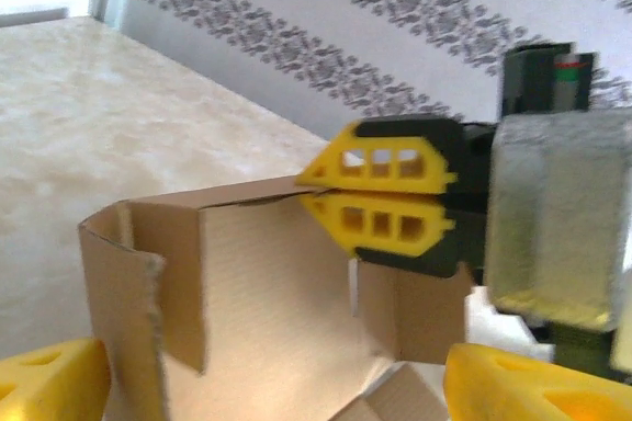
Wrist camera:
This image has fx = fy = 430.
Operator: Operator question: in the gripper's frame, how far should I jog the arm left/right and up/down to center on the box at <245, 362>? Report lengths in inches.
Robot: Go 0.6 inches left and 3.4 inches down.
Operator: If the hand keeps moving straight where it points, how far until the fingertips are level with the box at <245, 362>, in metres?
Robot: 0.085 metres or so.
